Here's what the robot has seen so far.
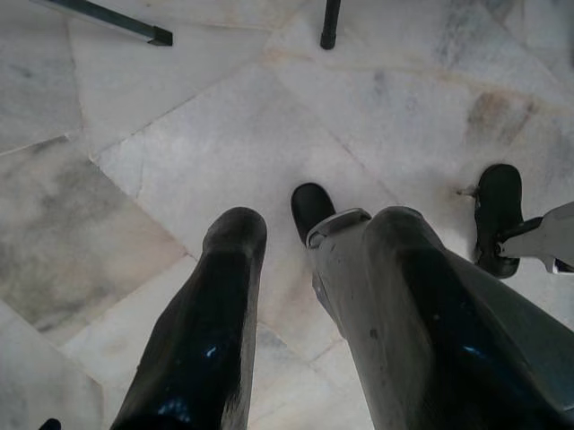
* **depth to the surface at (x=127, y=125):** 58.0 centimeters
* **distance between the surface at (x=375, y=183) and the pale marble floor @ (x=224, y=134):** 25.8 centimeters
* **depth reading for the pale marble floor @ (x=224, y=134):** 58.6 centimeters
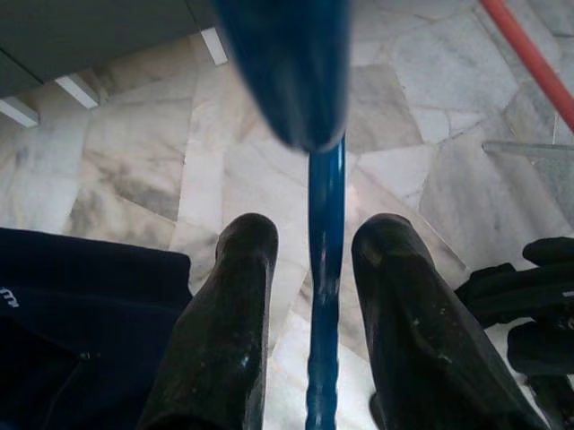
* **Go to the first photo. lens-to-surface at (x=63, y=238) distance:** 60.2 centimeters
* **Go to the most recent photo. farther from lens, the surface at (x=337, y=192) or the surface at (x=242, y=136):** The surface at (x=242, y=136)
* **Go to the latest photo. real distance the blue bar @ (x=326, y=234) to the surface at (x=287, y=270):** 68.8 centimeters
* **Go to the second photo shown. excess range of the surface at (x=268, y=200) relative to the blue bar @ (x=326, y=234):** 72.9 centimeters
